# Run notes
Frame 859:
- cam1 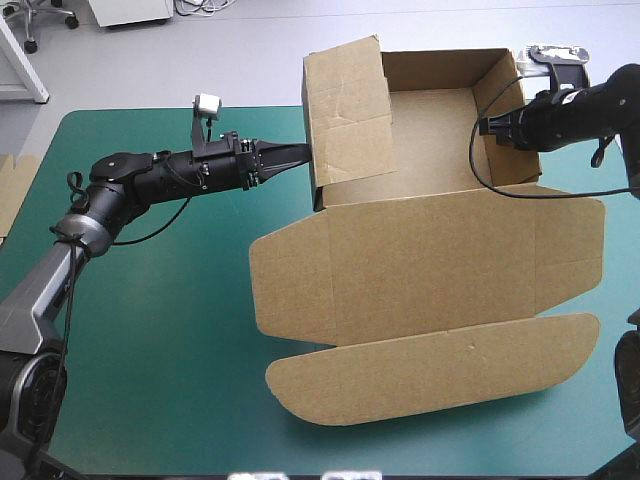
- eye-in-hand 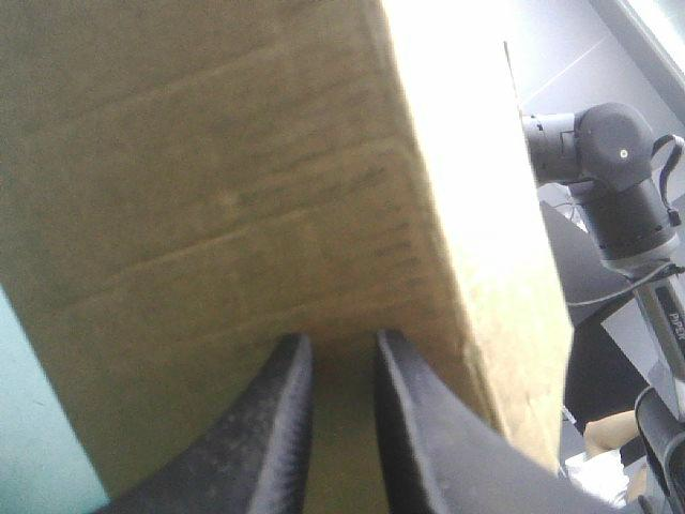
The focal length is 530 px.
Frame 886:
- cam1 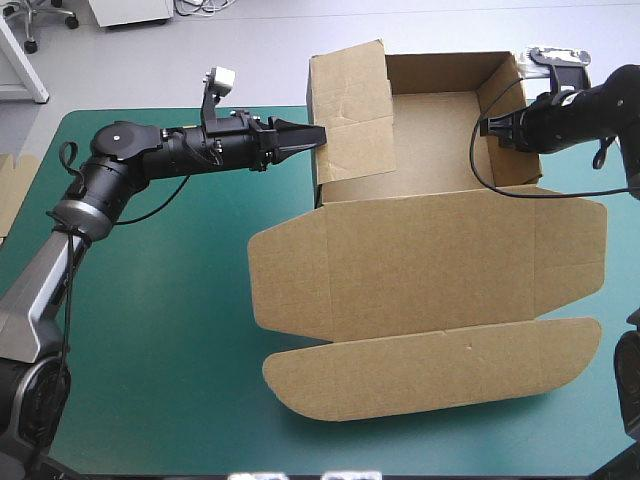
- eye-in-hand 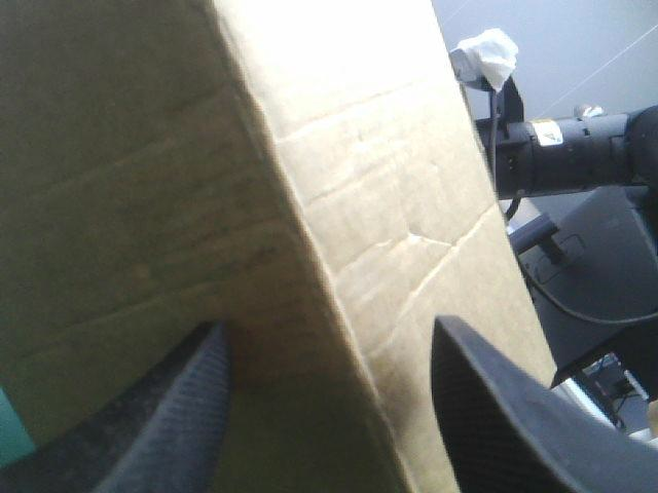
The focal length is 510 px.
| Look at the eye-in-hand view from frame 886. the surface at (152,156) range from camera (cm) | 10.9 |
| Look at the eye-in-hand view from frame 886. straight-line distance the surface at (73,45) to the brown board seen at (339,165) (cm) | 6.3 |
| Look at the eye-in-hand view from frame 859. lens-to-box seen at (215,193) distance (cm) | 11.2 |
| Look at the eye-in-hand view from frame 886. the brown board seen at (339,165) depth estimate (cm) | 12.3 |
